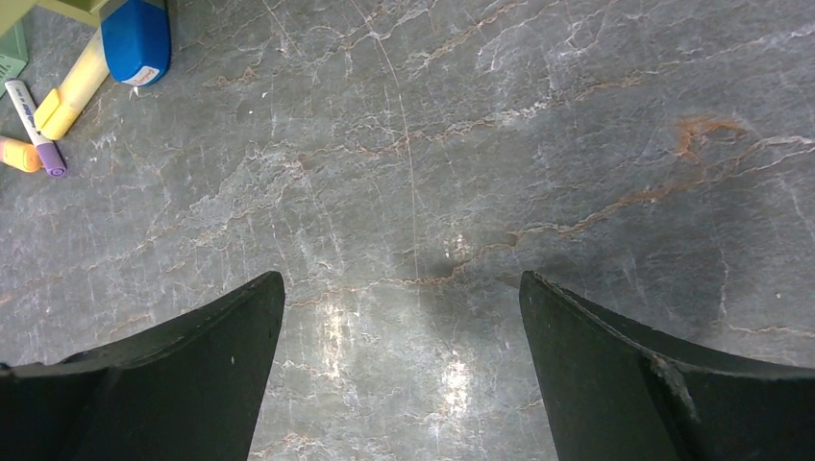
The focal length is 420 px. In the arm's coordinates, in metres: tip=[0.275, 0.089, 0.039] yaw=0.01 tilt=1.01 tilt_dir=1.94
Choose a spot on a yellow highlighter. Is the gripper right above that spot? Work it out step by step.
Yellow highlighter: pixel (61, 108)
Spot straight below the gripper: (438, 272)
Offset right in the image ≈ -0.309 m
Offset up in the image ≈ 0.116 m
Image right, in the arm's axes = (cos(yaw), sin(yaw)) = (cos(0.01), sin(0.01)) = (1.000, 0.010)
Image up, in the arm's axes = (-sin(yaw), cos(yaw)) = (-0.010, 1.000)
Move = offset right × image right + offset up × image up = -0.309 × (1.000, 0.010) + 0.116 × (-0.010, 1.000) = (-0.310, 0.113) m
Target = tip + move = (0.275, 0.089) + (-0.310, 0.113) = (-0.035, 0.202) m
Length of the move = √((-0.310)² + 0.113²) = 0.330 m
Lined up (within 0.02 m)? 0.330 ≥ 0.02, so no
